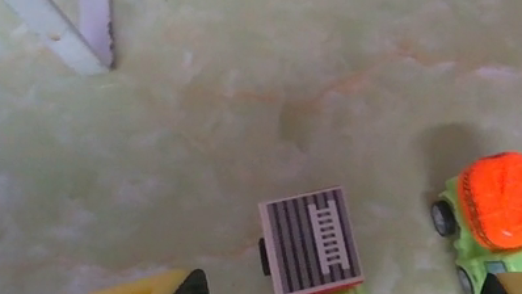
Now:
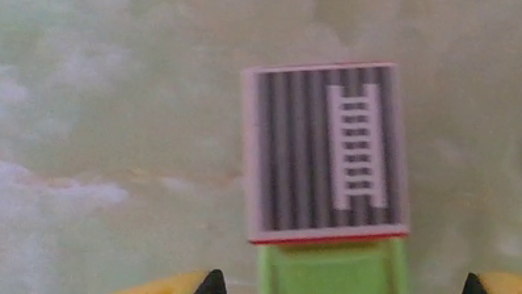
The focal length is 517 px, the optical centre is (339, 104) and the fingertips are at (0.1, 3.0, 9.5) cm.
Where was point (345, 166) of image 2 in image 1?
[324, 248]
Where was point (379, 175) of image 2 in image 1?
[343, 250]
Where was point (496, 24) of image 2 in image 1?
[394, 124]
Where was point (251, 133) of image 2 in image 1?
[269, 239]
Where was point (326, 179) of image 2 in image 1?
[315, 258]
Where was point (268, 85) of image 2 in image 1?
[274, 210]
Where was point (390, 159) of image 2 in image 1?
[347, 240]
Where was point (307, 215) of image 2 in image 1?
[308, 280]
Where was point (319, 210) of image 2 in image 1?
[314, 276]
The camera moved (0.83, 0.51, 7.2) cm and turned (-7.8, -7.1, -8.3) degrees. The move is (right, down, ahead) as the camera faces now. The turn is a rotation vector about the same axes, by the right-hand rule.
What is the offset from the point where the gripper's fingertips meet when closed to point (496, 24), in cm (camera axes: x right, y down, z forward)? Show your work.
In image 1: (394, 124)
Lens distortion: small
Without the rotation = (394, 124) rotated by (7.8, 7.1, 8.3) degrees = (462, 66)
Parallax in y = 66 - 24 = 42 px
Pixels from centre = 66 - 104 = -38 px
Depth = (focal length × move down - pixels from centre × move ahead) / parallax = (517 × 0.51 - (-38) × 7.2) / 42 = (263.67 - (-273.6)) / 42 = 537.27 / 42 = 12.8 cm
Right of the camera = (x - centre x) × depth / focal length = (496 - 339) × 12.8 / 517 = 3.9 cm
Down from the camera = (y - centre y) × depth / focal length = (24 - 104) × 12.8 / 517 = -2.0 cm
Offset = (right, down, depth) - fingertips = (3.9, -2.0, 12.8) - (0.1, 3.0, 9.5) = (3.8, -5.0, 3.3) cm
If I closed now, would that point be between the fingertips? no
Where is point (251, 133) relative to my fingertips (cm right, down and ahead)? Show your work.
In image 1: (269, 239)
Lens distortion: small
Without the rotation = (269, 239) rotated by (7.8, 7.1, 8.3) degrees = (321, 159)
Parallax in x = 321 - 251 = 70 px
Pixels from centre = 321 - 339 = -18 px
Depth = (focal length × move right - pixels from centre × move ahead) / parallax = (517 × 0.83 - (-18) × 7.2) / 70 = (429.11 - (-129.6)) / 70 = 558.71 / 70 = 8.0 cm
Right of the camera = (x - centre x) × depth / focal length = (251 - 339) × 8.0 / 517 = -1.4 cm
Down from the camera = (y - centre y) × depth / focal length = (133 - 104) × 8.0 / 517 = 0.4 cm
Offset = (right, down, depth) - fingertips = (-1.4, 0.4, 8.0) - (0.1, 3.0, 9.5) = (-1.5, -2.6, -1.5) cm
If I closed now, would that point be between the fingertips? no
